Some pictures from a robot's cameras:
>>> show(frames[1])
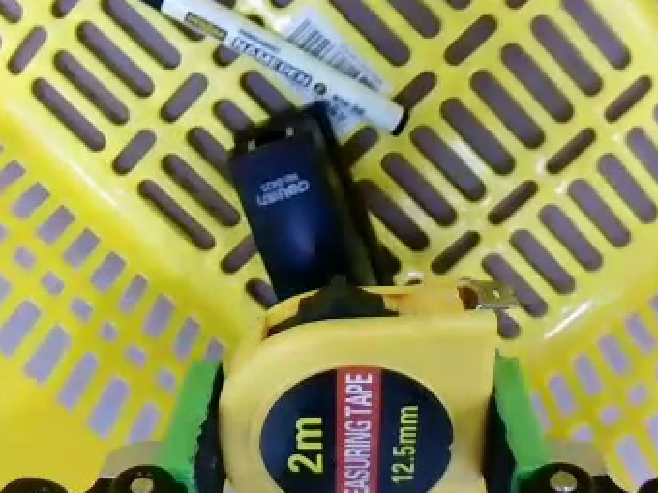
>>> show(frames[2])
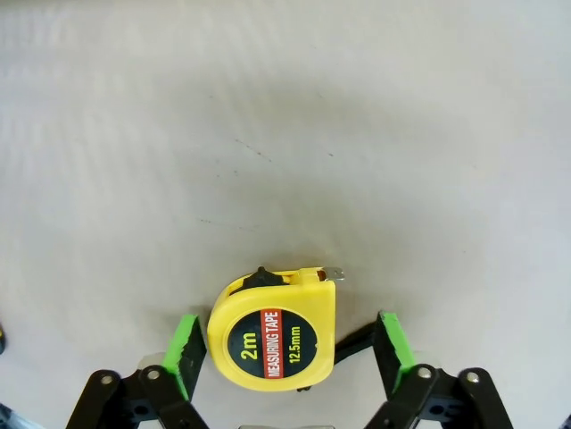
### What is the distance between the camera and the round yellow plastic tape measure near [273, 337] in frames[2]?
13.3 centimeters

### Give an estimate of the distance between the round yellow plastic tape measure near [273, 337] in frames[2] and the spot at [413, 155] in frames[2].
9.9 centimeters

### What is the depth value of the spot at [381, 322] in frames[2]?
12.9 centimeters

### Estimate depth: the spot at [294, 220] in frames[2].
14.0 centimeters

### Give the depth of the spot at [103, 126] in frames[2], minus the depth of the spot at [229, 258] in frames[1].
-13.4 centimeters

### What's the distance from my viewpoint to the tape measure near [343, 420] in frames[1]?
12.5 centimeters

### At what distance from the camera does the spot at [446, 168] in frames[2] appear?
13.5 centimeters

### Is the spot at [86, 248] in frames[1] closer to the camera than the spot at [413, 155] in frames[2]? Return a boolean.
false

